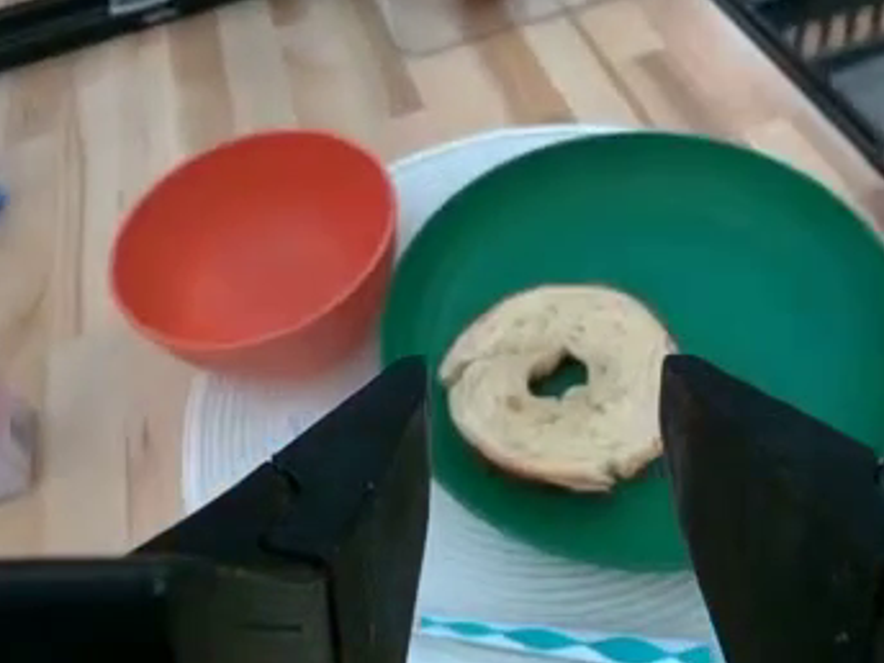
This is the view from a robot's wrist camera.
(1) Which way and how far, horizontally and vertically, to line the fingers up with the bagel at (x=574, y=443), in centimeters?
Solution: Shift it 3.6 centimetres to the right and 15.3 centimetres down.
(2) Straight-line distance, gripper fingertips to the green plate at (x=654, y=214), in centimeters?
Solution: Around 38.2 centimetres, I'd say.
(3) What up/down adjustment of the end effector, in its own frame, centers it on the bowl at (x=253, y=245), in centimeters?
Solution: The gripper's vertical error to the bowl at (x=253, y=245), expressed in its own frame, is 10.8 centimetres down.
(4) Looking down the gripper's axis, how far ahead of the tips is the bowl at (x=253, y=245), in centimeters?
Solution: About 36.0 centimetres along the axis.
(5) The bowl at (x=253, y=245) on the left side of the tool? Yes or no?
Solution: Yes.
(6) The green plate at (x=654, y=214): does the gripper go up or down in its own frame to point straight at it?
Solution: For pointing at the green plate at (x=654, y=214), the required vertical shift in the end effector's frame is down.
